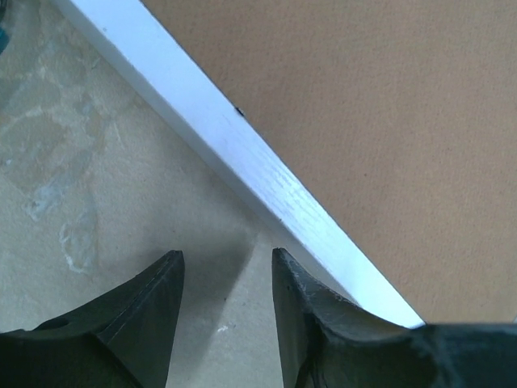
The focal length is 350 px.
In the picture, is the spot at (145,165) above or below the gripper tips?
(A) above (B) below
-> (A)
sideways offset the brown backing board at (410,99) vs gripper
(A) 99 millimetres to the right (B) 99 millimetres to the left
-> (A)
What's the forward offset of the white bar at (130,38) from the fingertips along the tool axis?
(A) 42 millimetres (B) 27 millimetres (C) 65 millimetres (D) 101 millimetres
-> (A)
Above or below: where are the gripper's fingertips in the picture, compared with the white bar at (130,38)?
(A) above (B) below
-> (B)
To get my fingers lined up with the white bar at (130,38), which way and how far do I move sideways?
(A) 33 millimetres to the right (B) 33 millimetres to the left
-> (B)
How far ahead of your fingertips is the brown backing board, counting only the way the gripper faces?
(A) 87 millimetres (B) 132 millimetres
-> (A)
